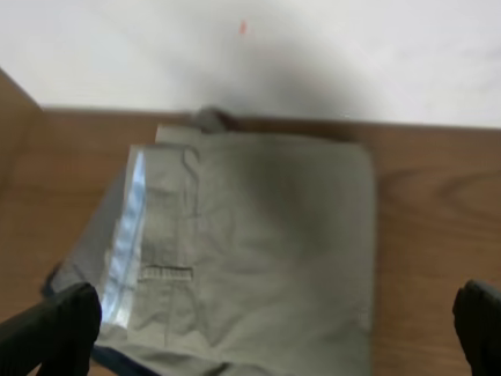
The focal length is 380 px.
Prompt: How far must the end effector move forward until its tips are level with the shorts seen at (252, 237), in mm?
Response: Roughly 253 millimetres ahead of the tips.

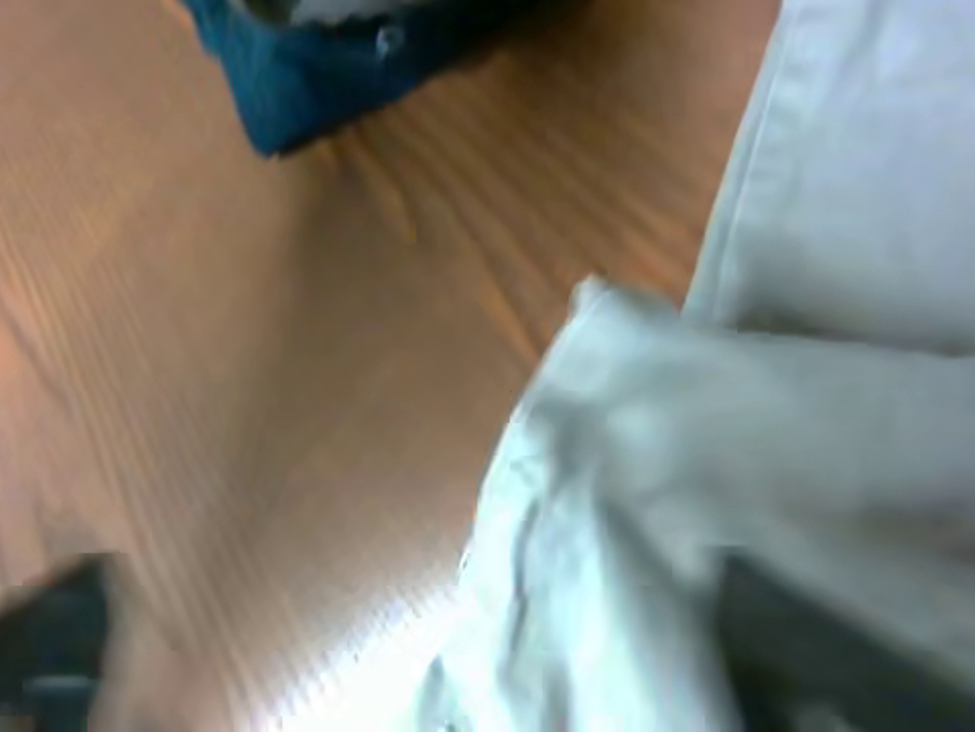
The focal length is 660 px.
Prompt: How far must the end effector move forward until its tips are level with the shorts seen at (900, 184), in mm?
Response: Roughly 138 millimetres ahead of the tips.

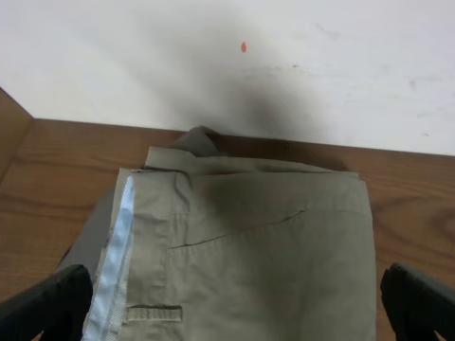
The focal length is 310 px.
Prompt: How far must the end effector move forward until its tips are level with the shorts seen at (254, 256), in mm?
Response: Roughly 167 millimetres ahead of the tips.

